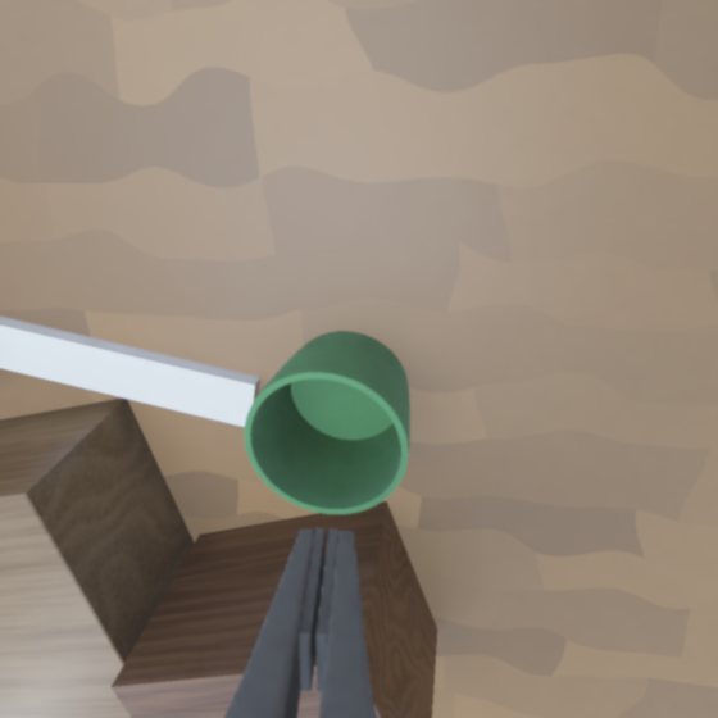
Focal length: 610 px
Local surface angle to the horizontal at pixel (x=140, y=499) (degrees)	90 degrees
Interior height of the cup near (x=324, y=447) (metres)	0.035 m
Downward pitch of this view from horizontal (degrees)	63 degrees
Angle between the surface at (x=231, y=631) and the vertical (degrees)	0 degrees
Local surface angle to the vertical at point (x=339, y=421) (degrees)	90 degrees
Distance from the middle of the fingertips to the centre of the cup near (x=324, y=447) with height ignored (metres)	0.011 m
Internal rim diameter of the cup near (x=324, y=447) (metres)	0.046 m
